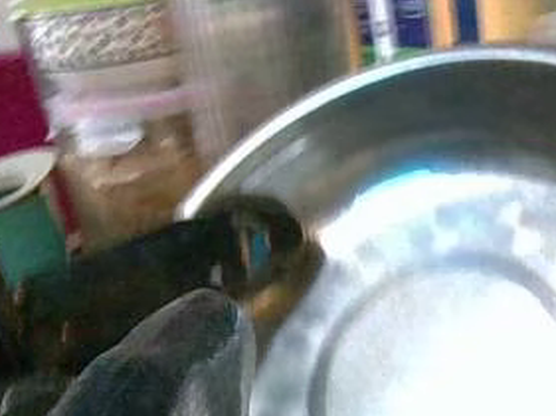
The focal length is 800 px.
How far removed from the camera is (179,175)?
0.466 meters

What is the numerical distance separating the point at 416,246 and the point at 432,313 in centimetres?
2.1

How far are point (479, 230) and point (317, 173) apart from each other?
5.2 centimetres

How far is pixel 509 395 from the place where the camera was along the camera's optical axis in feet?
0.617

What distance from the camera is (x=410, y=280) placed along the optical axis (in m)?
0.223

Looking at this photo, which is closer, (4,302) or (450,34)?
(4,302)

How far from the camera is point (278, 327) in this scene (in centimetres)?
23.2

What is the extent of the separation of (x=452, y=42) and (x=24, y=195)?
0.873ft

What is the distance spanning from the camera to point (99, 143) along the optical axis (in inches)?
18.49

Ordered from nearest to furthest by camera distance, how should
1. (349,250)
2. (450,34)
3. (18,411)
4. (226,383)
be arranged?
1. (226,383)
2. (18,411)
3. (349,250)
4. (450,34)

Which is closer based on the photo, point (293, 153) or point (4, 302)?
point (4, 302)

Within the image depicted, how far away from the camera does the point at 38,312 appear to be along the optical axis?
0.636ft

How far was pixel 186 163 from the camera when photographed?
18.30 inches

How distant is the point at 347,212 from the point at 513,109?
5.9cm

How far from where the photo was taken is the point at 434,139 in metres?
0.225

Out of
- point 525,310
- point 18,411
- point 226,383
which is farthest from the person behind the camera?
point 525,310

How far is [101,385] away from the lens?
2.95 inches

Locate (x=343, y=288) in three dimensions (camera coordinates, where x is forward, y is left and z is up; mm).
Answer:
(232, -19, -23)

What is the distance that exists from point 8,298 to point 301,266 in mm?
82

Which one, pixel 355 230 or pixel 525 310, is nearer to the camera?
pixel 525 310

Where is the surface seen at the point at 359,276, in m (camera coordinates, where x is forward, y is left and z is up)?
(0.232, -0.024, -0.020)

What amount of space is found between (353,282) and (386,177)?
0.106ft

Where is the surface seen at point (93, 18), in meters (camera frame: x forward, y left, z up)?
(0.458, 0.095, 0.099)
